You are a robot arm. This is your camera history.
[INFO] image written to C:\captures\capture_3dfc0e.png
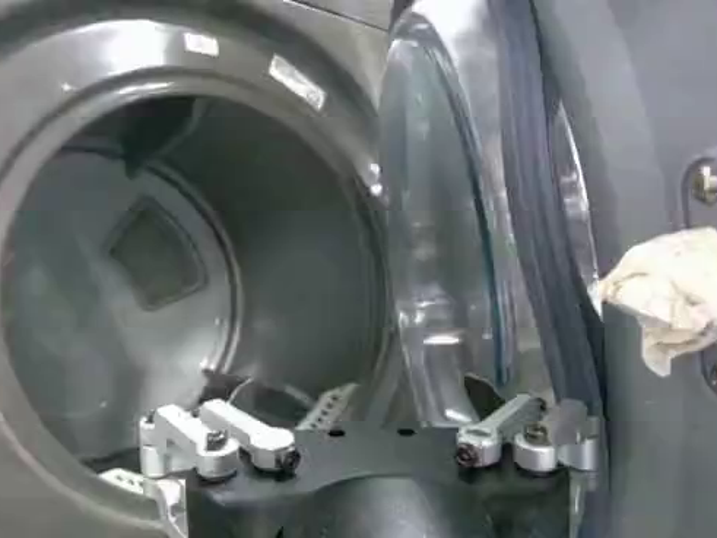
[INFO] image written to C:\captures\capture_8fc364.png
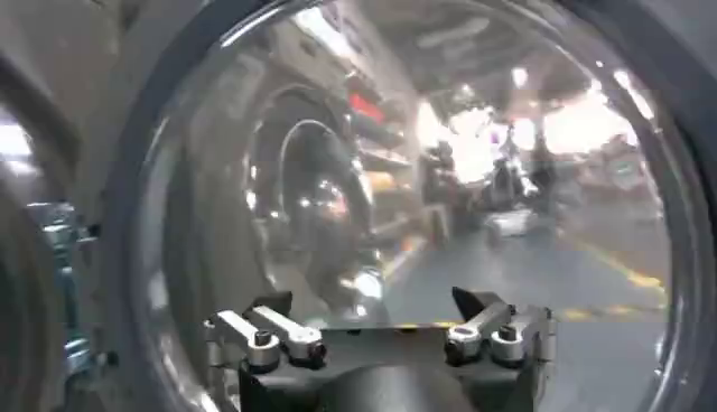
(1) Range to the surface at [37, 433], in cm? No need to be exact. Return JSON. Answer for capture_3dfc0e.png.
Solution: {"estimate_cm": 35}
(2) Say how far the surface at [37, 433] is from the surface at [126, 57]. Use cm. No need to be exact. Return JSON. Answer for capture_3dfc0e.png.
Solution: {"estimate_cm": 31}
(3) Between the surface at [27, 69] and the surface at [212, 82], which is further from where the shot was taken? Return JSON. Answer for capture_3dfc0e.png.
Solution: {"estimate": "surface at [212, 82]"}
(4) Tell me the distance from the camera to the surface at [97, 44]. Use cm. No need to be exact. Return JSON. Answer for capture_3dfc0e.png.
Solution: {"estimate_cm": 38}
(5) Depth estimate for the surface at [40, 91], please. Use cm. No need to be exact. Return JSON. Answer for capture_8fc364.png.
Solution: {"estimate_cm": 32}
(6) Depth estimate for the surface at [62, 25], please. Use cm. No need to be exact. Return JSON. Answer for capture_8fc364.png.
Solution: {"estimate_cm": 37}
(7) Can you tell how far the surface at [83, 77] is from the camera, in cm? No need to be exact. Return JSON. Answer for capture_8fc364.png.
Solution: {"estimate_cm": 39}
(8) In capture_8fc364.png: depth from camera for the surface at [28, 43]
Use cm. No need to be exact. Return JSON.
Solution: {"estimate_cm": 34}
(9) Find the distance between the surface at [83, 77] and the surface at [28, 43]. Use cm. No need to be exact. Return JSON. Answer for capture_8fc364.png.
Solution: {"estimate_cm": 5}
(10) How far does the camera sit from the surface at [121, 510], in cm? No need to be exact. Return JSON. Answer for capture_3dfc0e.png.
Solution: {"estimate_cm": 37}
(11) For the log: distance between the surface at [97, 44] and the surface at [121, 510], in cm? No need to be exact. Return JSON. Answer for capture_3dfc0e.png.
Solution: {"estimate_cm": 38}
